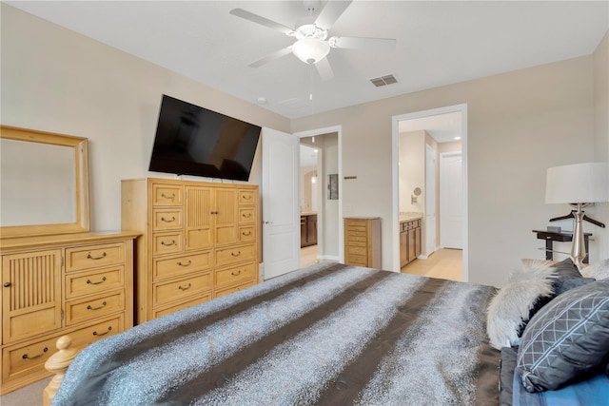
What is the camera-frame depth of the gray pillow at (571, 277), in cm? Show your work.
Edge pixels: (554, 295), (595, 279)
Actual size parallel to the image plane: about 18.8 cm
Apparent size = sqrt((595 - 554)^2 + (295 - 279)^2) = 44 px
Focal length: about 270 px
Distance from the camera = focal length * actual size / apparent size = 270 * 18.8 / 44 = 115.4 cm
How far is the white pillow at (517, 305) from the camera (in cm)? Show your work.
Edge pixels: (549, 261), (489, 343)
Actual size parallel to the image plane: about 40.1 cm
Apparent size = sqrt((549 - 489)^2 + (343 - 261)^2) = 102 px
Distance from the camera = focal length * actual size / apparent size = 270 * 40.1 / 102 = 106.1 cm
